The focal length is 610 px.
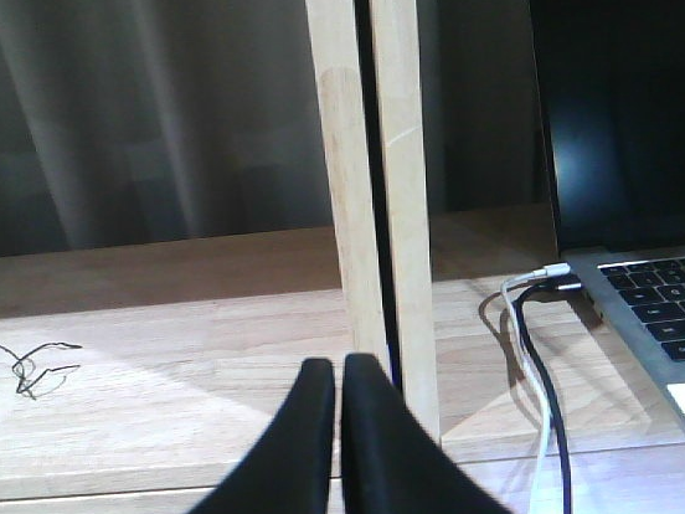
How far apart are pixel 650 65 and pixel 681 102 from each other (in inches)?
1.45

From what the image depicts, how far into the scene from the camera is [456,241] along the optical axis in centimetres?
54.9

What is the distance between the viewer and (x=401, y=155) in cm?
26.6

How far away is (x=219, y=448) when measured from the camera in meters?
0.35

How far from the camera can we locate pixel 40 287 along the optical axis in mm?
559

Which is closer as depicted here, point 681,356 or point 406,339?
point 406,339

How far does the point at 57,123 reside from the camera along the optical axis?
62.9 centimetres

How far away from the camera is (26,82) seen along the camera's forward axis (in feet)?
2.00

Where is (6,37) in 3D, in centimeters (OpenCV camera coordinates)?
(-32.4, -21.2, 59.2)

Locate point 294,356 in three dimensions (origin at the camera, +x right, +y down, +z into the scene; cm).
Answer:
(-3.2, 6.8, 41.8)

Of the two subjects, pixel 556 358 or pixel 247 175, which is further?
pixel 247 175

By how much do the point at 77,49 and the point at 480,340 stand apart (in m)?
0.48

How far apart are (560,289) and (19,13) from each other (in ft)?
1.79

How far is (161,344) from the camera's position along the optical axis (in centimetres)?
44.9

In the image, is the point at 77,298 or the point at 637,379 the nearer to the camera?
the point at 637,379

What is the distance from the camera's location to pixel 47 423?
385 millimetres

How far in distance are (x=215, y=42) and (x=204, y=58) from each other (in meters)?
0.02

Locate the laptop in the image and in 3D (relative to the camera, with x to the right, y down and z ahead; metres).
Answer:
(675, 296), at (0.220, 0.026, 0.412)
